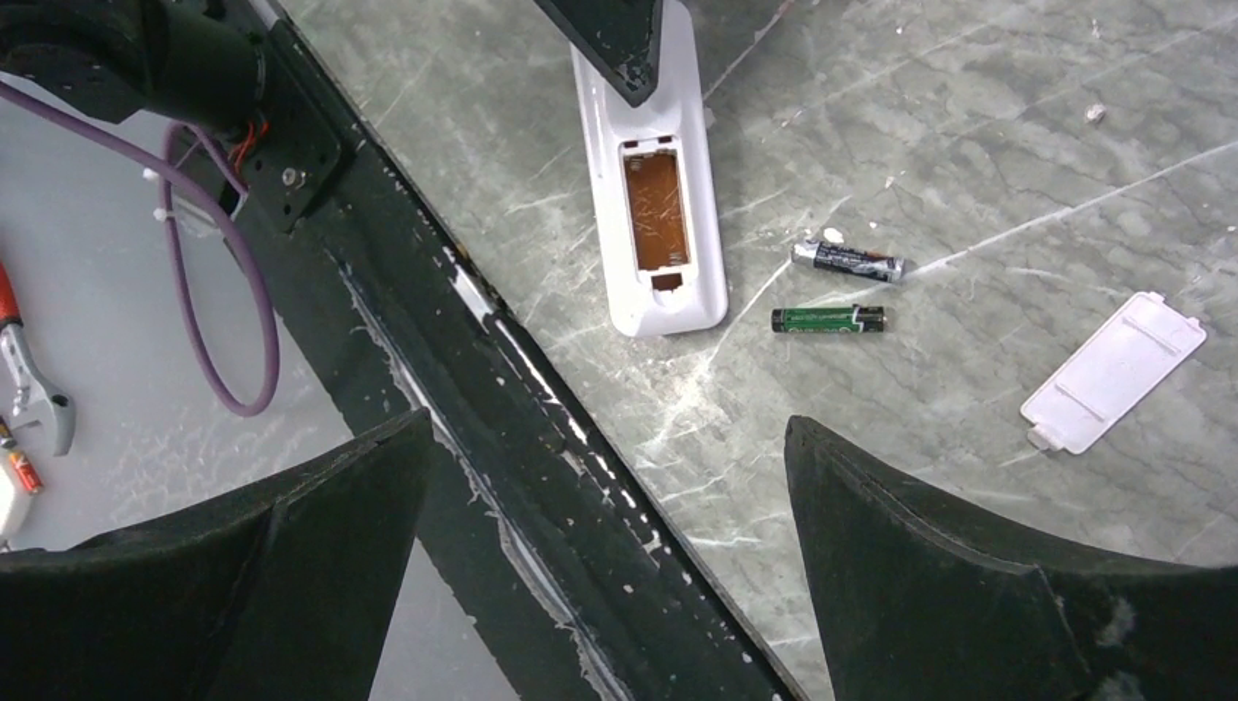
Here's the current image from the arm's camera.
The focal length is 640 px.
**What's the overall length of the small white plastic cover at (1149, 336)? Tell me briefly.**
Probably 6 cm.

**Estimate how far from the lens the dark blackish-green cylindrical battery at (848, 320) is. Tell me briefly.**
Estimated at 24 cm.

